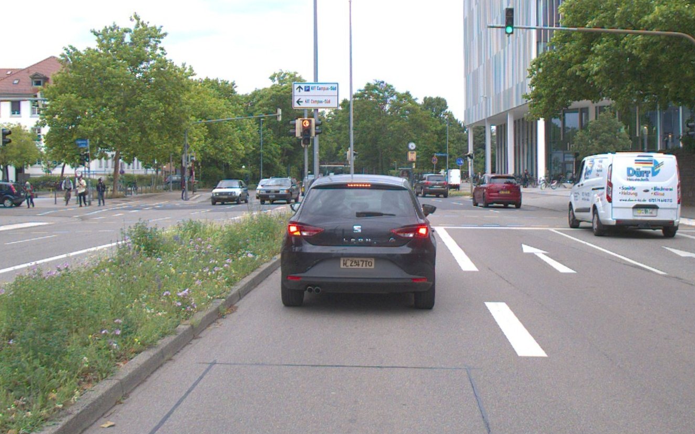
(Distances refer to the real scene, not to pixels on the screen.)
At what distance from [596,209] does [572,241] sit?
2.77 metres

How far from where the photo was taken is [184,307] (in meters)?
8.09

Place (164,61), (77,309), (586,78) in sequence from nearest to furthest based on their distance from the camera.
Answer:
(77,309) < (586,78) < (164,61)

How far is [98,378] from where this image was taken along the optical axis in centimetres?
590

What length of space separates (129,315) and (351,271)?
2.42m

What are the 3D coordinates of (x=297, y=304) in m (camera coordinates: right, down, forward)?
(-0.52, 0.88, 9.08)

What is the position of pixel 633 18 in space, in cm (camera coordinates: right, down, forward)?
(1024, -678, 2980)

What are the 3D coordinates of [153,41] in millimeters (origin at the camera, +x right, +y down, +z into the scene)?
(-14414, -12438, 62950)

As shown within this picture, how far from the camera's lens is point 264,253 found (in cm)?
1306

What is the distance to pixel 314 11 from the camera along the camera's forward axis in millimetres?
32009

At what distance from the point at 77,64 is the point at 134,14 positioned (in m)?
5.92

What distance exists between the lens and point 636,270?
525 inches

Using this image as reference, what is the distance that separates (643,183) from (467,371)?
14298 millimetres

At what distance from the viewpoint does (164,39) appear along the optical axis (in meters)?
63.8

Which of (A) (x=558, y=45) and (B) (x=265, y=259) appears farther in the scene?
(A) (x=558, y=45)

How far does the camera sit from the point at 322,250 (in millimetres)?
8779

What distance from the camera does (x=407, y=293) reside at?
8.61m

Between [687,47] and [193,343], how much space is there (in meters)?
27.2

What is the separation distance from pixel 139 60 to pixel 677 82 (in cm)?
4126

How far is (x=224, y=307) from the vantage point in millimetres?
8855

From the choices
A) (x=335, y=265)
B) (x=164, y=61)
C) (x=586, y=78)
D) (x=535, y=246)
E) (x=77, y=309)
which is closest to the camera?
(x=77, y=309)

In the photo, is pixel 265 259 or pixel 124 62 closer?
pixel 265 259

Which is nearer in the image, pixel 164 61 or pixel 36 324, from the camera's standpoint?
pixel 36 324
